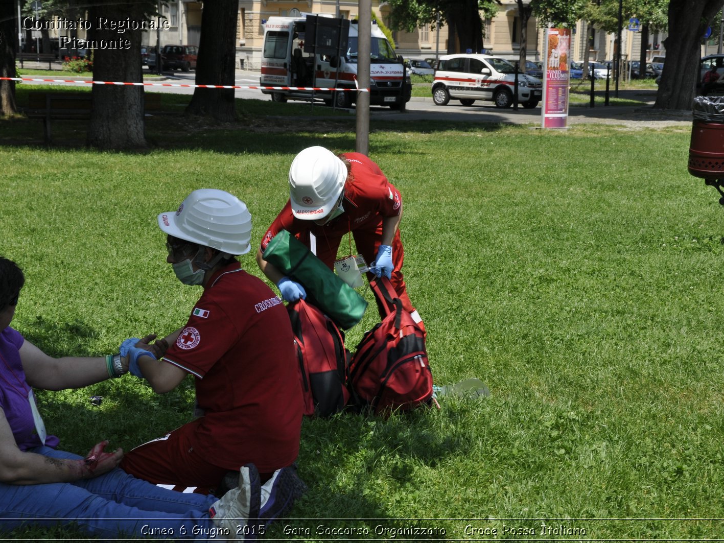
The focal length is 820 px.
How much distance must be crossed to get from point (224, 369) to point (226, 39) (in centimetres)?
1742

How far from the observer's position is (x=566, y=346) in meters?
5.41

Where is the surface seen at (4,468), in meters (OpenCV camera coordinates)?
(-1.29, 0.71, 2.96)

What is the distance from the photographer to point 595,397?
4.63 metres

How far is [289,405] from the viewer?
324 centimetres

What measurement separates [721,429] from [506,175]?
27.9 ft

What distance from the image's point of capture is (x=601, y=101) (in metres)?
32.0

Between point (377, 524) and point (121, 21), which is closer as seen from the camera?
point (377, 524)

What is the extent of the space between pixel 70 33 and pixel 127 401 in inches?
1941

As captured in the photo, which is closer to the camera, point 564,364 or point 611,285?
point 564,364

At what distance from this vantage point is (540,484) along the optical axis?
12.0ft

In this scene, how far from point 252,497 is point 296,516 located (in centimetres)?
46

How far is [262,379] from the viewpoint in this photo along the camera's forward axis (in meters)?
3.14

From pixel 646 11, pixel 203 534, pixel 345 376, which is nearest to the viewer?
pixel 203 534

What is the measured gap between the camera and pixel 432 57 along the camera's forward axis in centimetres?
6561

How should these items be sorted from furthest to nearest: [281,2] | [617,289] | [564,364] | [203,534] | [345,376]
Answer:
[281,2] > [617,289] > [564,364] > [345,376] > [203,534]

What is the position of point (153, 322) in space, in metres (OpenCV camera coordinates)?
(-1.46, 0.36, 5.71)

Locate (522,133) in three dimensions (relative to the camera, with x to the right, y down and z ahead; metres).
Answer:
(3.80, -3.28, 19.38)

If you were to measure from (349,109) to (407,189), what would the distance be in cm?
1577

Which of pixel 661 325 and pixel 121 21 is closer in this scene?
pixel 661 325

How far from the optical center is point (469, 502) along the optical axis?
3.54m

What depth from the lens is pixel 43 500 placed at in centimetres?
309

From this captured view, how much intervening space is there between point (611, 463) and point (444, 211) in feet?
19.8
